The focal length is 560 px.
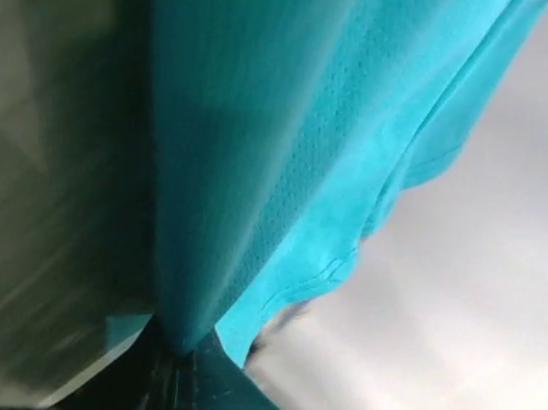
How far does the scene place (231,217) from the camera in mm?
112

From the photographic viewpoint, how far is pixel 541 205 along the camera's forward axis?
45.6cm

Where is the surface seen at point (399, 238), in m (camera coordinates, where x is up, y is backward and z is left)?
(-0.032, -0.537, -0.115)

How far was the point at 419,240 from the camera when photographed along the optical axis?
52.6 centimetres

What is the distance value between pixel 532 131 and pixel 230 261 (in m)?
0.377

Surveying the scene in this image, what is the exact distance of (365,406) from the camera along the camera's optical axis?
0.639m

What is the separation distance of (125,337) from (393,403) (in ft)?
1.766

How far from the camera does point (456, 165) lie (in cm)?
47.8

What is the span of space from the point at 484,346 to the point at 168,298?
1.545ft

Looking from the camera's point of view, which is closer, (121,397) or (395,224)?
(121,397)

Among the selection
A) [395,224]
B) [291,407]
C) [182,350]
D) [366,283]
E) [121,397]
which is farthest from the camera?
[291,407]

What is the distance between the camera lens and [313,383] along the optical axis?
67.4cm

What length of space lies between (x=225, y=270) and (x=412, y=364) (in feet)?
1.658

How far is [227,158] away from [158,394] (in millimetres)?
42

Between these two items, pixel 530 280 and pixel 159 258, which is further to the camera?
pixel 530 280

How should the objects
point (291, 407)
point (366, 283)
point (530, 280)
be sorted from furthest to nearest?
point (291, 407)
point (366, 283)
point (530, 280)

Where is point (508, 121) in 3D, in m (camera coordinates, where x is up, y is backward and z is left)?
(0.061, -0.444, -0.172)

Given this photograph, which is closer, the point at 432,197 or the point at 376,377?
the point at 432,197

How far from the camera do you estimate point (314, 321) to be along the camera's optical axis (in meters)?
0.634

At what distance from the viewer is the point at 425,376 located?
0.578 m

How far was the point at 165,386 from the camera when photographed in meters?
0.087

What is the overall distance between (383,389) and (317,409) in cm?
10.9

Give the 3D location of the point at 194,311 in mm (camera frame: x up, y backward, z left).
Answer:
(-24, -123, 18)
